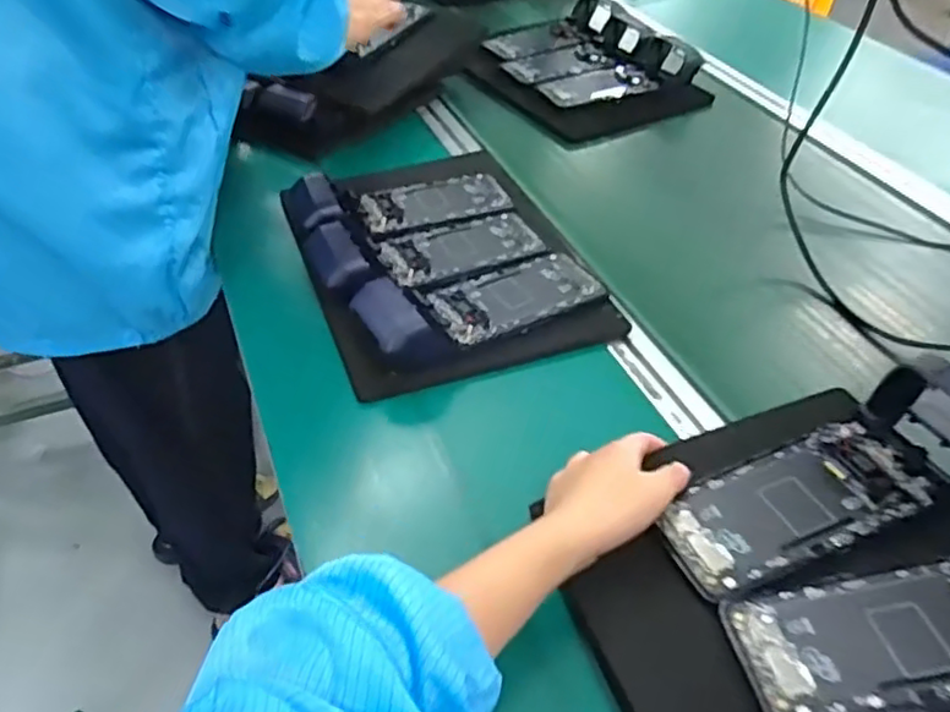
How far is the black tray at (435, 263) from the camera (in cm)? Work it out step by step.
Endpoints: (338, 352), (606, 287)
Physical size ≈ 27.2 cm
Size in the image = √((606 − 338)² + (352 − 287)²) = 276 px
Focal length ≈ 730 px
Depth = focal length × physical size ÷ size in the image = 730 × 27.2 ÷ 276 = 71.9 cm
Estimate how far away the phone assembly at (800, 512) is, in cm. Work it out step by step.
Endpoints: (675, 562), (916, 447)
Physical size ≈ 16.6 cm
Size in the image = √((916 − 675)² + (562 − 447)²) = 267 px
Depth = focal length × physical size ÷ size in the image = 730 × 16.6 ÷ 267 = 45.4 cm
